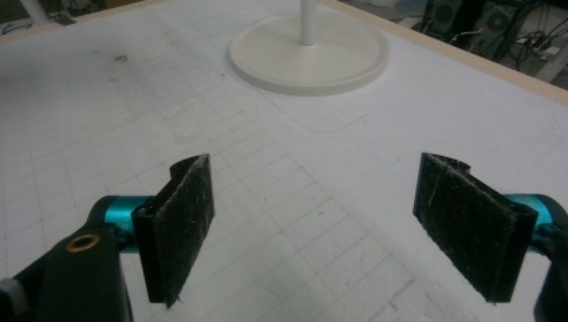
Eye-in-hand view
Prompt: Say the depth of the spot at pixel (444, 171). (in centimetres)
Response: 8.6 cm

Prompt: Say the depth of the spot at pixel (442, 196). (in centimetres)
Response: 8.6 cm

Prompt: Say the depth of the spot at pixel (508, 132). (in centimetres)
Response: 27.0 cm

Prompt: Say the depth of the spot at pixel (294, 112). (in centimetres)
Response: 30.1 cm

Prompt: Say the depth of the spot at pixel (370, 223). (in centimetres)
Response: 21.0 cm

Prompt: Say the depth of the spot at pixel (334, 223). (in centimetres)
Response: 21.1 cm

